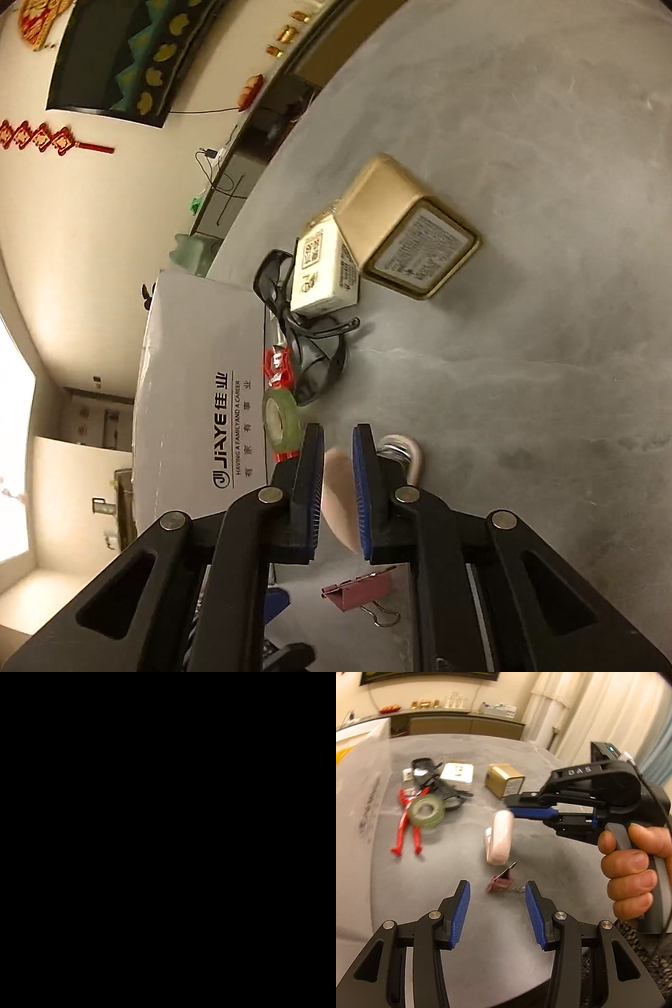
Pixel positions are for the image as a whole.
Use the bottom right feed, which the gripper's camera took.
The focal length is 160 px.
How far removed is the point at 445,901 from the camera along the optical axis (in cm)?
8.8

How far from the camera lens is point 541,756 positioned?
20.88 inches

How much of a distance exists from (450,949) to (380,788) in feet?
0.79

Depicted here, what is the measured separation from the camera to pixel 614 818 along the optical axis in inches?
5.01

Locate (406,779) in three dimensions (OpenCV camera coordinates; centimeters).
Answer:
(-17.3, -11.0, 23.1)

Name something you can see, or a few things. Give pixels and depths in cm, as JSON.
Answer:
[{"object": "pink stapler", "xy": [499, 837], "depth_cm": 15.6}, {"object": "pink binder clip", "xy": [501, 882], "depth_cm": 14.9}, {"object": "tabletop", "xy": [550, 868], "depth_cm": 21.3}]

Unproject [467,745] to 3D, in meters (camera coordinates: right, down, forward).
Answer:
(-0.107, -0.285, 0.413)

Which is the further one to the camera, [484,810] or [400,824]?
[484,810]

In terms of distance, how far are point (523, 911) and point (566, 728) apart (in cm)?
199.5

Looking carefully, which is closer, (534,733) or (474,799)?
(474,799)

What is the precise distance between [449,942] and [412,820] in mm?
158

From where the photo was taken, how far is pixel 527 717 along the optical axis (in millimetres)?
1391

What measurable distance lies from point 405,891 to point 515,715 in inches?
81.55

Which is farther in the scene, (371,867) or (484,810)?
(484,810)

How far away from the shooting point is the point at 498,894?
0.555 ft

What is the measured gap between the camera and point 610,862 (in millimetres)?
115

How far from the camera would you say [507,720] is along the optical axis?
129.7cm

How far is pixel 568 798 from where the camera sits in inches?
5.41
